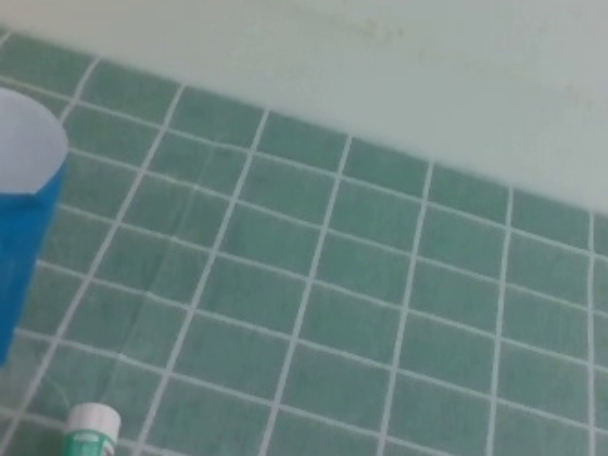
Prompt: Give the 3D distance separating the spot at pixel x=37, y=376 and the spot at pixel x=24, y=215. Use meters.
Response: I'd say 0.115 meters.

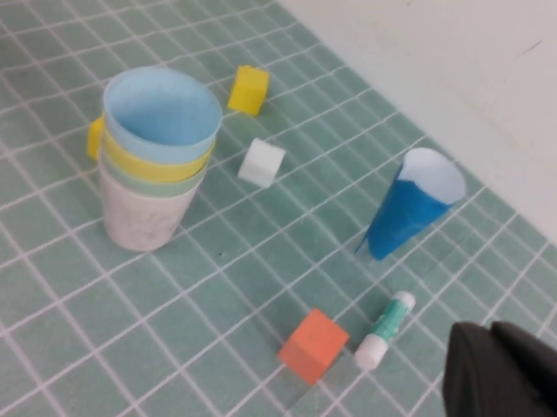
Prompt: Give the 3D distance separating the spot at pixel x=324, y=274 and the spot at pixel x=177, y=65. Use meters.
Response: I'd say 0.295 meters.

